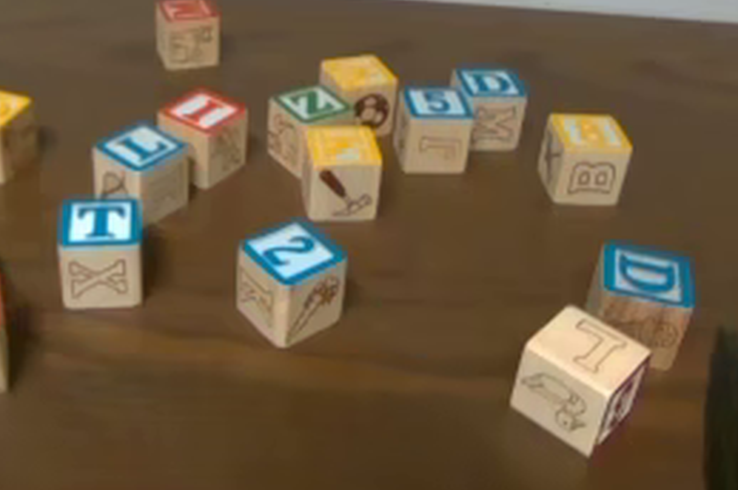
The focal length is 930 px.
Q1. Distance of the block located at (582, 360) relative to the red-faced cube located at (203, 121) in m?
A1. 0.189

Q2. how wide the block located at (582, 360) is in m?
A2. 0.038

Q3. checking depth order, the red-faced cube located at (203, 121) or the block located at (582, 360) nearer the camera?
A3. block

